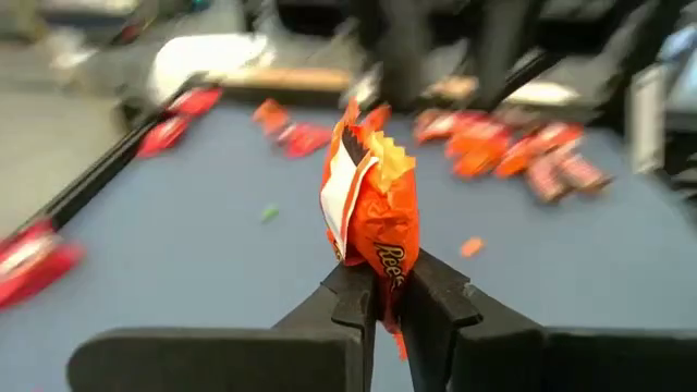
**I'd like the distance from the camera to the point at (93,145). Measure in cm. Roughly is fine.**
211 centimetres

**Of the two, the point at (623,282) and the point at (454,136), which is closest to the camera?**
the point at (623,282)

**Give me the range from the camera to the point at (377,369). Measure in cm. Roughly is fine.**
28 centimetres

**Checking: how far is the point at (432,306) from my camera right now in cm? Roughly is fine.**
7 centimetres

**the depth at the point at (222,154) in cm? Roughly is fine.**
51 centimetres

**What distance is the point at (553,250) from the camera at in cm? Roughly is fine.**
38 centimetres

**Distance of the point at (222,154) relative to the point at (432,306) in cm? Roughly is fine.**
49 centimetres

